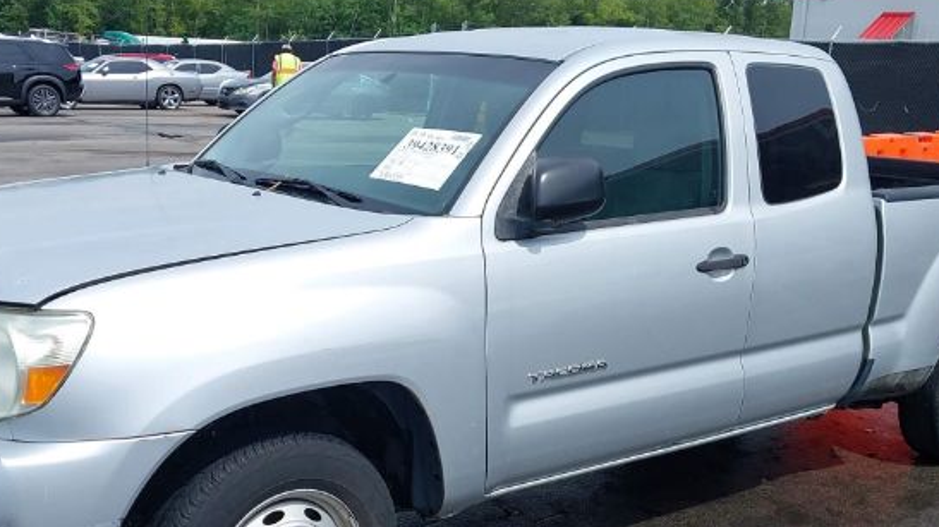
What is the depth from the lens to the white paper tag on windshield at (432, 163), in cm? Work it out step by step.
Edge pixels: (369, 178), (481, 135)
True size across the view ≈ 38.7 cm
Size in pixels = √((481 - 369)² + (178 - 135)²) = 120 px
Focal length ≈ 1280 px
Distance from the camera = focal length · true size / size in pixels = 1280 · 38.7 / 120 = 412.8 cm
